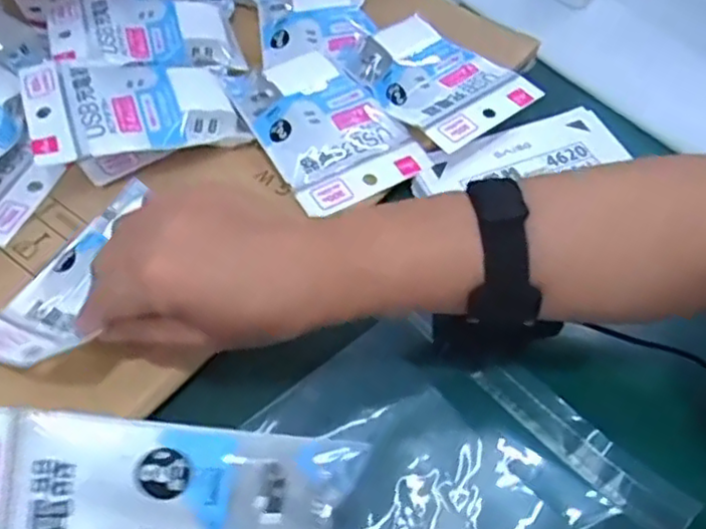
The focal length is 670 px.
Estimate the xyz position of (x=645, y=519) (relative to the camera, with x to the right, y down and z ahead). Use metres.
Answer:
(0.148, 0.129, 0.323)

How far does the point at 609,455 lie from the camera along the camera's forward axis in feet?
1.145

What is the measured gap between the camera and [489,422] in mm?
363

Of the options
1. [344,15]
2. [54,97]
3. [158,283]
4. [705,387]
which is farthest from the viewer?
[344,15]

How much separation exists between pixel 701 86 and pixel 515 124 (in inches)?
8.88

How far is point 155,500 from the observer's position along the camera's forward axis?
0.214 meters

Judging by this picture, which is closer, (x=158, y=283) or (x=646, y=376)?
(x=158, y=283)

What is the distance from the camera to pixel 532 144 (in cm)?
48.2

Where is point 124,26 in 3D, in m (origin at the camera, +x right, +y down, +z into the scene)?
(-0.166, -0.174, 0.518)

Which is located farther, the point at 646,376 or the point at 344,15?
the point at 344,15

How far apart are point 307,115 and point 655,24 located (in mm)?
352

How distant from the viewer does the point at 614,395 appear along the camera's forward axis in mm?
370

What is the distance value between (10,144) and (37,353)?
18.1cm

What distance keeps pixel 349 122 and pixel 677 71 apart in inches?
12.90

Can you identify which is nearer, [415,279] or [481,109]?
[415,279]

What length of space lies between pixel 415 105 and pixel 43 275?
0.859ft

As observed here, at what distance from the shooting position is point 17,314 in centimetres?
38.7

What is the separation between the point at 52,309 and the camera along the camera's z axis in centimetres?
38.4

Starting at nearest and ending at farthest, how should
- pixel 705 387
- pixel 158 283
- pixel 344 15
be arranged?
pixel 158 283 → pixel 705 387 → pixel 344 15

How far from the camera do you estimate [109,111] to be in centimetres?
44.4

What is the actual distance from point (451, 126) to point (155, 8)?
250 mm

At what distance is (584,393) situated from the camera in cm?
37.1

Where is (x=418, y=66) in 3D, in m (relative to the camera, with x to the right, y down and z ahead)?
(0.050, -0.146, 0.500)
